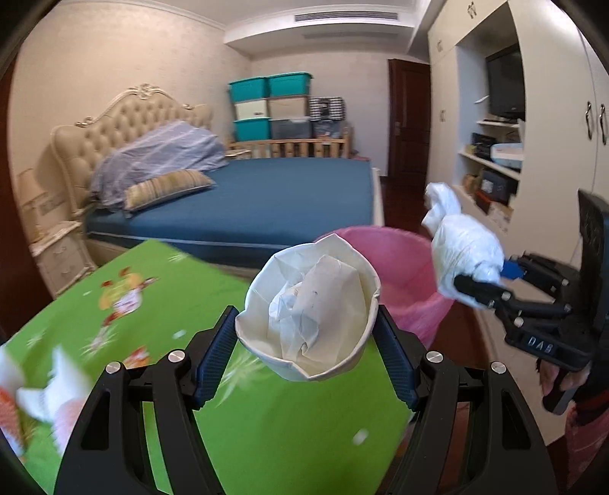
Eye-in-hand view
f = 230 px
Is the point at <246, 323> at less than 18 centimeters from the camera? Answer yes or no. Yes
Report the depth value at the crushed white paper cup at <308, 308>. Depth: 9.7 centimeters.
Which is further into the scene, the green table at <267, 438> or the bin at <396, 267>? That would be the bin.
